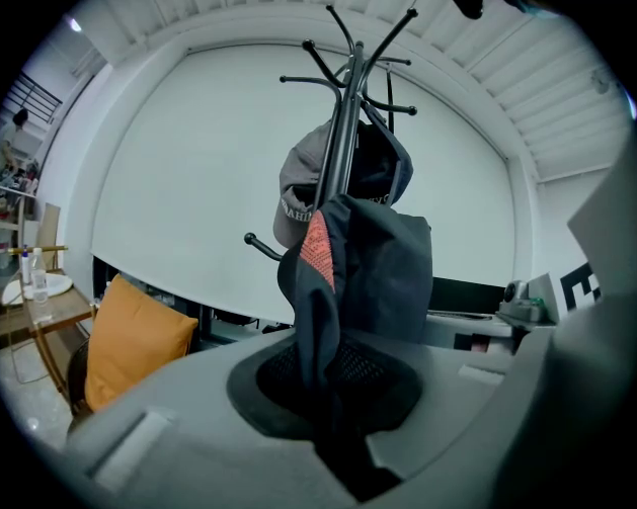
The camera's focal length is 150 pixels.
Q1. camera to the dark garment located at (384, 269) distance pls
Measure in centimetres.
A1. 10.2 cm.

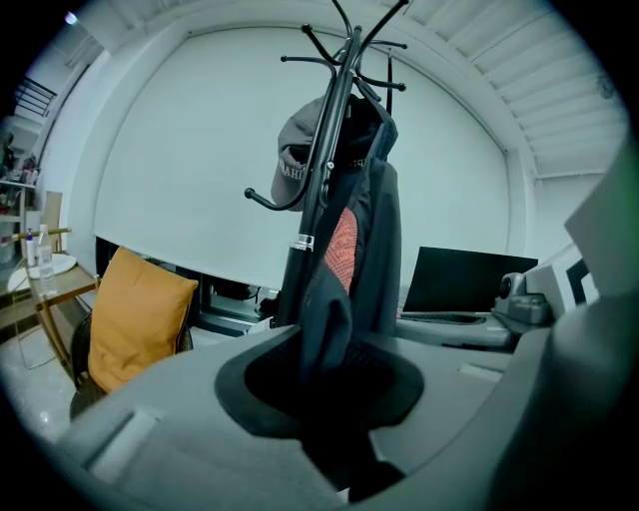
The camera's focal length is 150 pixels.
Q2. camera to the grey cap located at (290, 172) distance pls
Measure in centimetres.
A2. 26.4 cm.

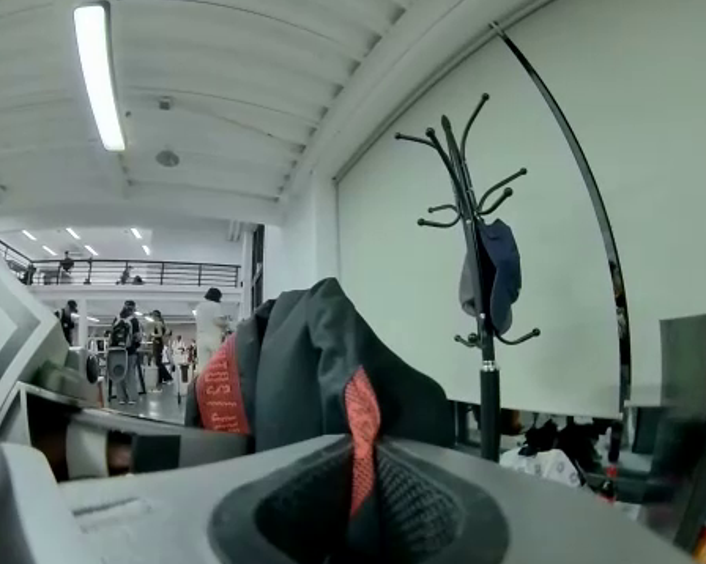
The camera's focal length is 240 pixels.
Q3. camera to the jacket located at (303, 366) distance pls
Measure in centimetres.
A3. 12.3 cm.

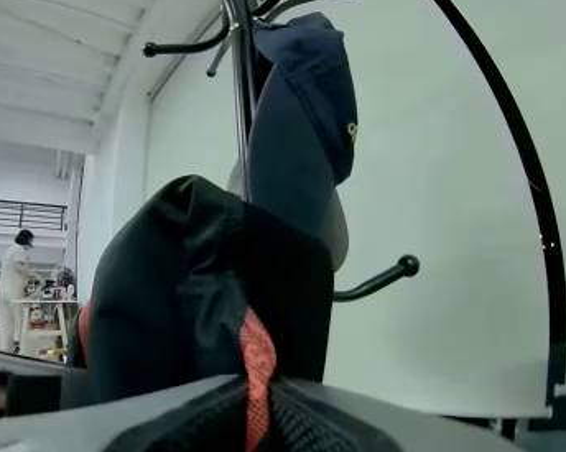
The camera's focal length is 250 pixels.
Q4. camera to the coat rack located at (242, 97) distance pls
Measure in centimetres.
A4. 23.3 cm.

